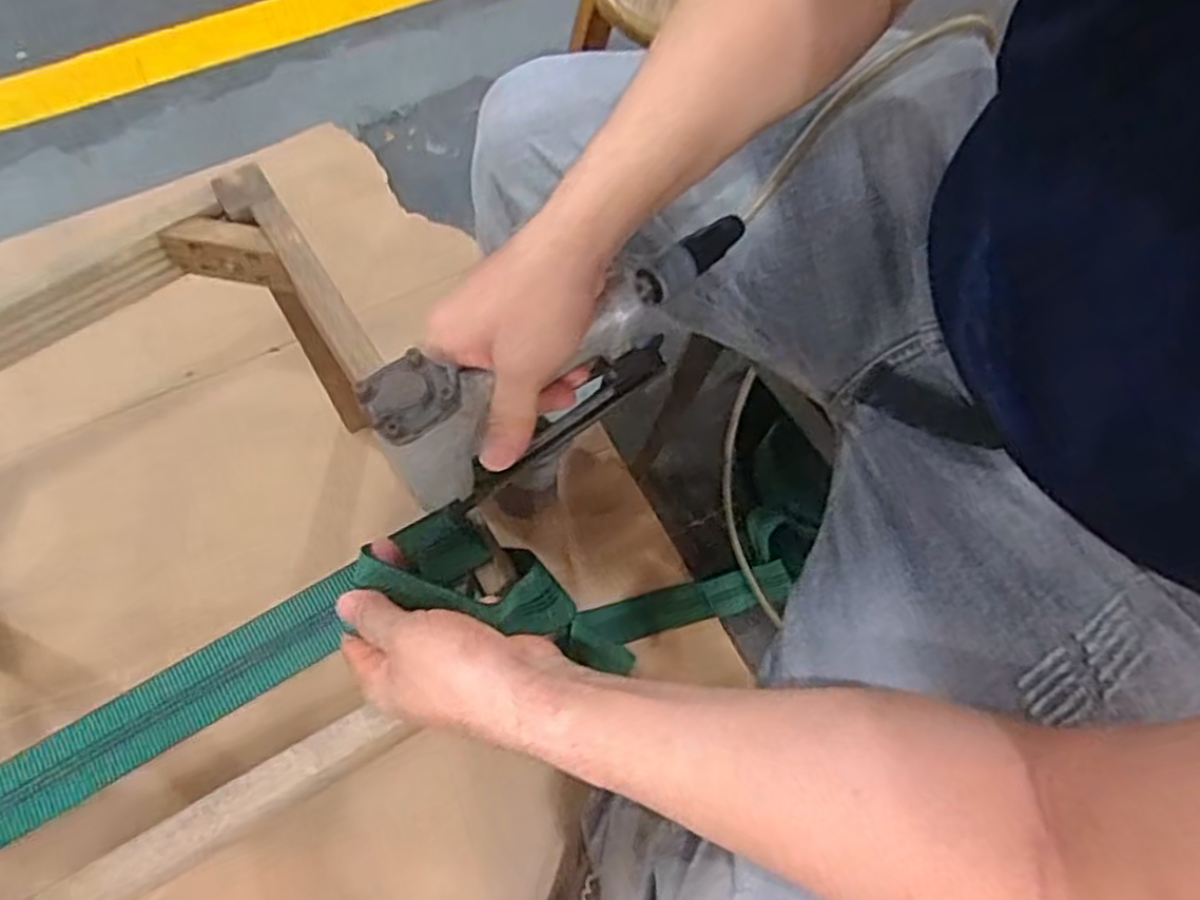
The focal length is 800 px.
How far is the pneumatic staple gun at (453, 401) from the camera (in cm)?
47.9
